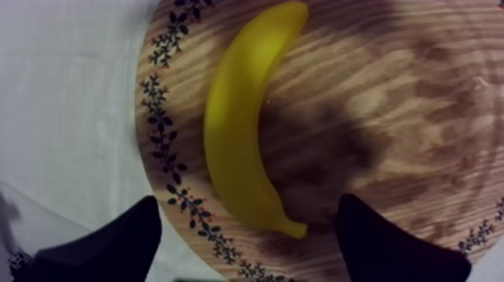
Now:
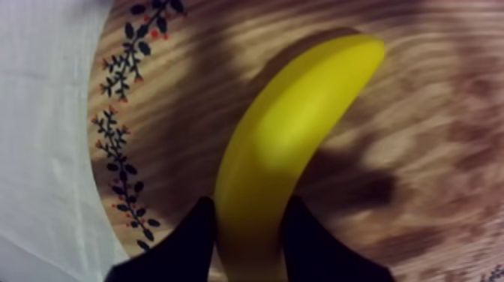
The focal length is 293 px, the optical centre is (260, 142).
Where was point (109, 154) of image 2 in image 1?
[151, 110]
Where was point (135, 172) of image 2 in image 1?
[171, 123]
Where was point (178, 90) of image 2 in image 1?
[208, 59]
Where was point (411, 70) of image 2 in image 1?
[378, 40]
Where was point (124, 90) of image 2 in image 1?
[167, 59]
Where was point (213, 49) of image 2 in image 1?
[233, 30]
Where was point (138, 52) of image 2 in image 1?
[179, 32]
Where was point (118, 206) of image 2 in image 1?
[154, 154]
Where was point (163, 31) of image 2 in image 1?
[197, 18]
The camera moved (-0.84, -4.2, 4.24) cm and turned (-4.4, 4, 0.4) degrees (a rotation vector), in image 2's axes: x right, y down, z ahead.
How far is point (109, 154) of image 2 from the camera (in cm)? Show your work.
In image 1: (151, 110)
Lens distortion: too large to triangulate
Depth by eye ≈ 13.9 cm
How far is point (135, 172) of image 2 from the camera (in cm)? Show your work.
In image 1: (171, 123)
Lens distortion: too large to triangulate
Depth by eye ≈ 14.2 cm
